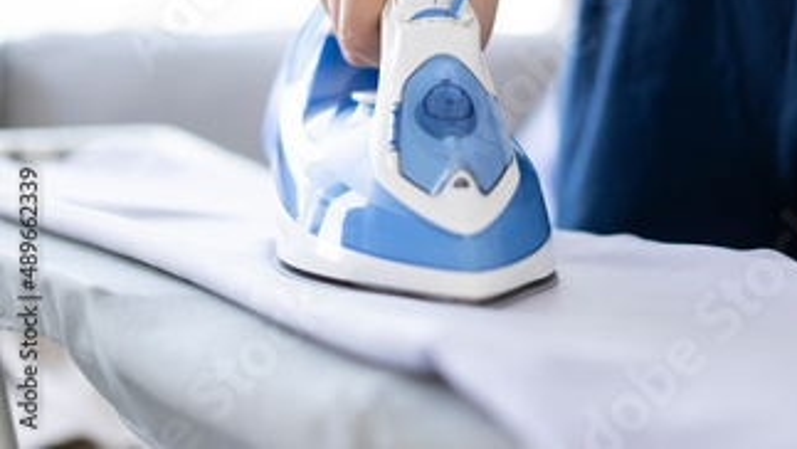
- Determine whether the blue and white iron located at (405, 156) is wider than 30 centimeters.
- No.
